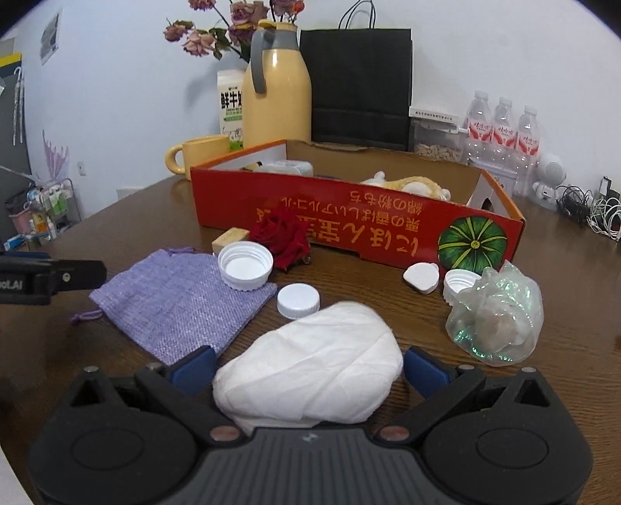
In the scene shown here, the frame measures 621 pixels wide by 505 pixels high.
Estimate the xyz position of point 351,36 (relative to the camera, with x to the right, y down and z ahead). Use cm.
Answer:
(8.6, -51.1, 44.1)

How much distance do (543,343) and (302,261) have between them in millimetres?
219

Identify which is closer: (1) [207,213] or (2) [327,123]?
(1) [207,213]

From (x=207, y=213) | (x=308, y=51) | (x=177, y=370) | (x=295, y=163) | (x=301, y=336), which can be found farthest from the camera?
(x=308, y=51)

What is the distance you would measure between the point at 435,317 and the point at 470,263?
61 mm

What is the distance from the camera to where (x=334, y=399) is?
105 mm

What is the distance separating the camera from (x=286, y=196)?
0.816ft

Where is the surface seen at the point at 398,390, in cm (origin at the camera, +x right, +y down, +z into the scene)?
(4.9, 6.1, 14.6)

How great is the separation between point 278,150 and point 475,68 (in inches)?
20.26

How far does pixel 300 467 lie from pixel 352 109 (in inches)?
24.96

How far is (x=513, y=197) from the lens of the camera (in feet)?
1.679

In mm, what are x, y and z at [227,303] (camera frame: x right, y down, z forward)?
(-58, 16, 194)

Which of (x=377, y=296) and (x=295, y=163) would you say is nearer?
(x=377, y=296)

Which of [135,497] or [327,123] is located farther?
[327,123]

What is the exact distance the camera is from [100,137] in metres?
0.968

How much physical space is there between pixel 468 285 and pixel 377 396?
0.452 feet

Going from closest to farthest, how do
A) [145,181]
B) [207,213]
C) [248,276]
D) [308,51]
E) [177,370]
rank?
[177,370] → [248,276] → [207,213] → [308,51] → [145,181]

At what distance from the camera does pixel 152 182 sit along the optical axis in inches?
39.21

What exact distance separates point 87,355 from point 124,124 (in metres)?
1.188

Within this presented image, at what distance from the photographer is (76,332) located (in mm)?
171

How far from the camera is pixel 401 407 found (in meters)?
0.137

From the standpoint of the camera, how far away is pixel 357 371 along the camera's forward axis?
11.3 centimetres

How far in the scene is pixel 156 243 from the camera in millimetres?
288
